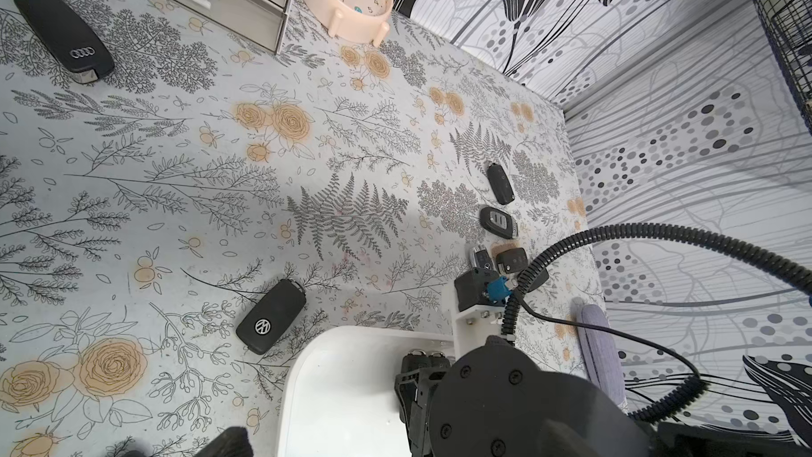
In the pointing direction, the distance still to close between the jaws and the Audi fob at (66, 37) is 218 millimeters.
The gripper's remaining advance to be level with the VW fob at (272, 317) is 157 millimeters.
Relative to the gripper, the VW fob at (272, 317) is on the left.
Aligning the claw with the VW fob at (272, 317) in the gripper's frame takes 104 millimeters to the left and 70 millimeters down.
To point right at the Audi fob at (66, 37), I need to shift 249 millimeters to the left and 131 millimeters up.
